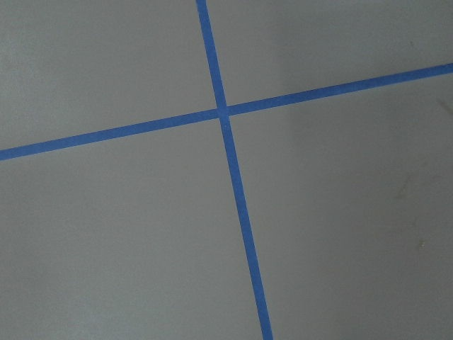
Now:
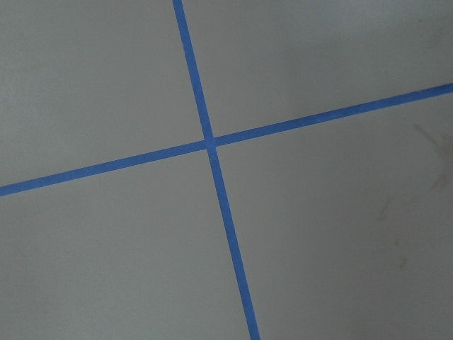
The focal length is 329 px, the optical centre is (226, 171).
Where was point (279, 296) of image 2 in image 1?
[290, 274]
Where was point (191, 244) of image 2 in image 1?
[200, 218]
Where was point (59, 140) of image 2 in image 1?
[62, 103]
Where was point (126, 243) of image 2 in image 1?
[131, 214]
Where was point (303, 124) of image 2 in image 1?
[322, 95]
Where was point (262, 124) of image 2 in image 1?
[279, 93]
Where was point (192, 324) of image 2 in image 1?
[199, 300]
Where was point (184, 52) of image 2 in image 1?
[198, 13]
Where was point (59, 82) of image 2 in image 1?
[63, 41]
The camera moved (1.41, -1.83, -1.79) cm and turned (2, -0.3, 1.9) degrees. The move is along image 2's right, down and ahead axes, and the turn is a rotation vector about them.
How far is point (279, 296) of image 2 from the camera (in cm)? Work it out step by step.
Match in image 1: (290, 274)
Lens distortion: small
With the camera's turn undone = (290, 274) rotated by (-2, 0.3, -1.9) degrees = (296, 285)
Disparity in x = 296 - 279 = 17 px
Pixels from centre = 296 - 226 = 70 px
Depth = (focal length · move right - pixels from centre · move ahead) / disparity = (329 · 1.41 - 70 · (-1.79)) / 17 = (463.89 - (-125.3)) / 17 = 589.19 / 17 = 34.7 cm
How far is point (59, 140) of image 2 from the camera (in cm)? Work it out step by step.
Match in image 1: (62, 103)
Lens distortion: small
With the camera's turn undone = (62, 103) rotated by (-2, 0.3, -1.9) degrees = (63, 120)
Disparity in y = 120 - 140 = -20 px
Pixels from centre = 120 - 171 = -51 px
Depth = (focal length · move down - pixels from centre · move ahead) / disparity = (329 · (-1.83) - (-51) · (-1.79)) / (-20) = (-602.07 - 91.29) / (-20) = -693.36 / (-20) = 34.7 cm
